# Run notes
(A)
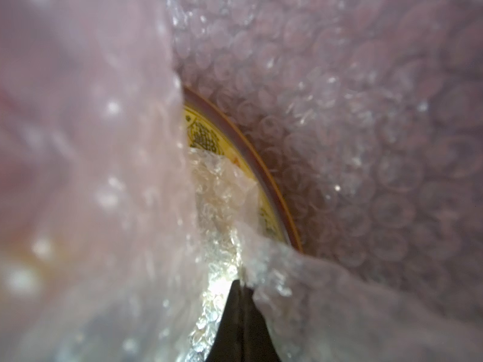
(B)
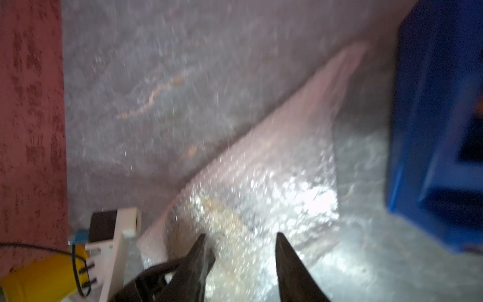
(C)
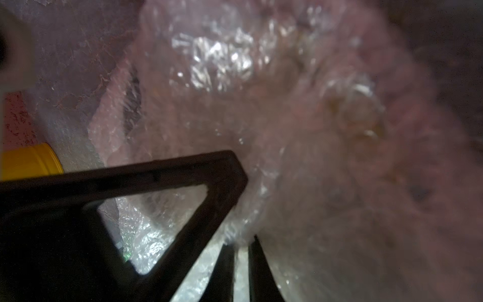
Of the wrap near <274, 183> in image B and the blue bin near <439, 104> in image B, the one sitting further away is the wrap.
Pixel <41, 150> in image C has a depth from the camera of 271 mm.
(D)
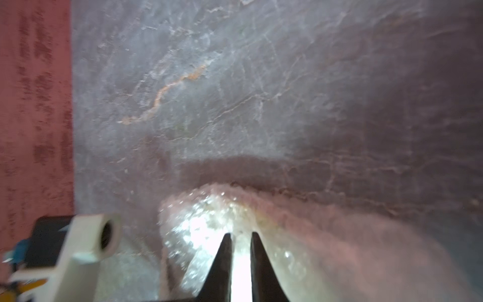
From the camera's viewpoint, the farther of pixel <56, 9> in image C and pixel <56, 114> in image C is pixel <56, 114> in image C.
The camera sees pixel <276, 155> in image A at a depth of 78 mm.
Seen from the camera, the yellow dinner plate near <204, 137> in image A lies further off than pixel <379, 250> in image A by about 29 mm.
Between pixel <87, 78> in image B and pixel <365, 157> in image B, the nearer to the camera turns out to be pixel <365, 157> in image B.
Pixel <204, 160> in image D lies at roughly 156 mm from the camera.
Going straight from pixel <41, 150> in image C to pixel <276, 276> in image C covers 393 mm.
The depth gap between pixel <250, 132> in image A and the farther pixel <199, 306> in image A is 53 mm.
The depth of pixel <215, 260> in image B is 231 mm.
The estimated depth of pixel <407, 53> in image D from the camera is 81 mm.
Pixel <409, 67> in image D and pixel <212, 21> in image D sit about 138 mm from each other.
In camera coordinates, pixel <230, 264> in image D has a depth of 80 mm.
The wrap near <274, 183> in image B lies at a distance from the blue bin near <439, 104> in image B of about 138 mm.
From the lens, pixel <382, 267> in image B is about 157 mm away.
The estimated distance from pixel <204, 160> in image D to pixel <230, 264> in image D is 90 mm.
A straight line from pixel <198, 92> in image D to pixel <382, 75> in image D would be 131 mm long.
